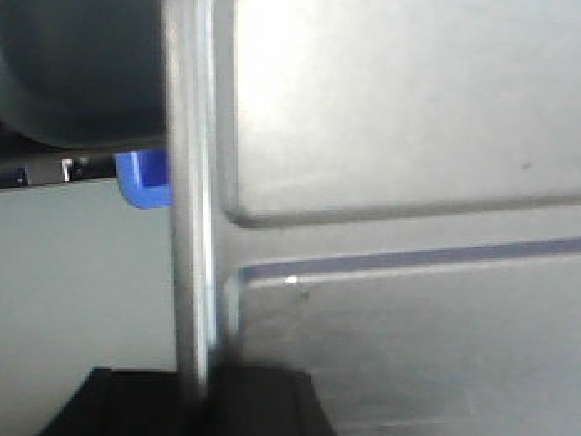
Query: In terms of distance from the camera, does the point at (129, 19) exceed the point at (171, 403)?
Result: Yes
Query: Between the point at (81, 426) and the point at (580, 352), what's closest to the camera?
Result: The point at (81, 426)
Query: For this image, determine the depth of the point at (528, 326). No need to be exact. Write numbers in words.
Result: One hundred thirty-eight millimetres
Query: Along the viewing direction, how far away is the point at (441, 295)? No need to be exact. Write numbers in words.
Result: One hundred thirty-three millimetres
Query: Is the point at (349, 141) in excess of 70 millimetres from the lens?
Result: Yes
